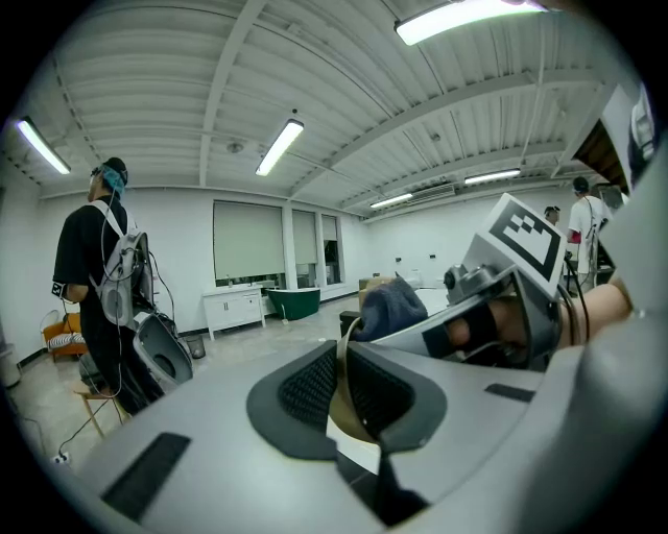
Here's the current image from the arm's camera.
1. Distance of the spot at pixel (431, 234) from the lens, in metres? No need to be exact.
About 4.3 meters from the camera.
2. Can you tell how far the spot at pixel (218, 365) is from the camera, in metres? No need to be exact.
1.4 meters.
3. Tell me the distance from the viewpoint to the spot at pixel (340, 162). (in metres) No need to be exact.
2.3 meters from the camera.
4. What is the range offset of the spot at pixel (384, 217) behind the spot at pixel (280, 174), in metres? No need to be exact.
By about 2.2 meters.
